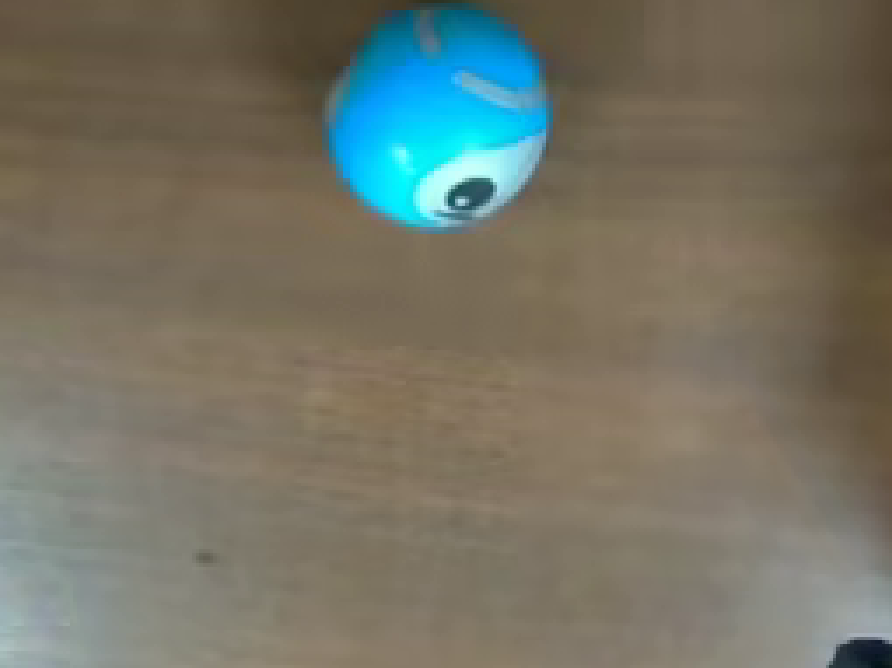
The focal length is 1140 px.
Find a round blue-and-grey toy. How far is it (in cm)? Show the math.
Location: (439, 110)
Opposite edges: (379, 211), (503, 25)
Size in the image = √((503 - 379)² + (211 - 25)²) = 224 px
Real size ≈ 5.9 cm
Depth = focal length · real size / size in the image = 1140 · 5.9 / 224 = 30.0 cm
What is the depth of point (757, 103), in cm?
32.8
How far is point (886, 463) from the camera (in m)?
0.343
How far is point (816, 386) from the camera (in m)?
0.341
